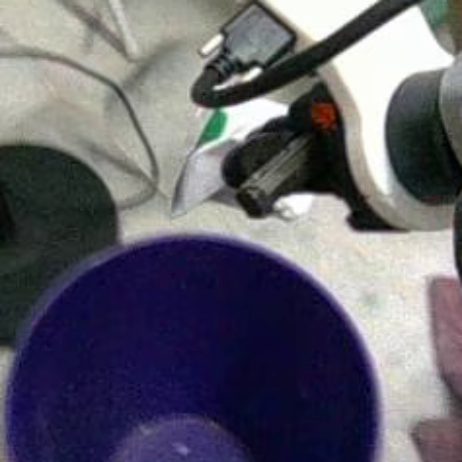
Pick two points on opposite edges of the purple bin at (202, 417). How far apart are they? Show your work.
Actual span ≈ 26.1 cm
Endpoints: (4, 417), (381, 417)
Span in the image = 381 - 4 = 377 px
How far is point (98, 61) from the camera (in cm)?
111.8
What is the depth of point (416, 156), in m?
0.249
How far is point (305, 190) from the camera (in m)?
0.314
